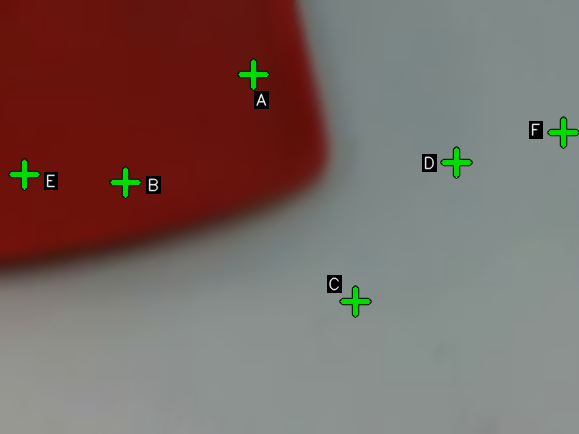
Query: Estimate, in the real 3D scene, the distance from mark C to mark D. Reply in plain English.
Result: roughly 8.5 centimeters
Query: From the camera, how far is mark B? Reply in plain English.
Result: Maybe 52.0 centimeters.
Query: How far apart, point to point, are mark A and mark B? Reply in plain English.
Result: About 8.3 centimeters, straight-line.
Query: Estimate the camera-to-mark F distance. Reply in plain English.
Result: Close to 52.4 centimeters.
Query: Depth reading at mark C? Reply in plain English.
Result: Roughly 47.3 centimeters from the viewpoint.
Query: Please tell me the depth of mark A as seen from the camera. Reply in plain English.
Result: I'd estimate 55.8 centimeters.
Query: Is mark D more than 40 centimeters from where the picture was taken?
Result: Yes
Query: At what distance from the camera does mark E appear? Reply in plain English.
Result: The camera is 52.7 centimeters from mark E.
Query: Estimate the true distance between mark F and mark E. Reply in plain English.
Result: Approximately 23.4 centimeters.
